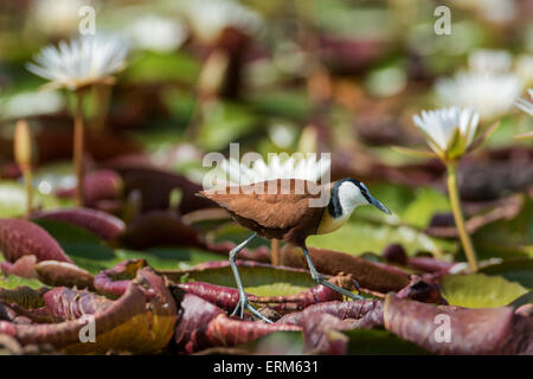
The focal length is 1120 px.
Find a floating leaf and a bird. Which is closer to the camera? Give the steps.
Floating leaf: at (246, 275), depth ≈ 148.3 cm
Bird: at (289, 216), depth ≈ 128.5 cm
Compare the depths: 128.5 < 148.3
Closer to the camera: bird
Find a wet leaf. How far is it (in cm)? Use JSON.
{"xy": [110, 319], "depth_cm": 128.4}
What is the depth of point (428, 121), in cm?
147.5
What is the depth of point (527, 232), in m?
1.897
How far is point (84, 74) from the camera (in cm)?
173.2
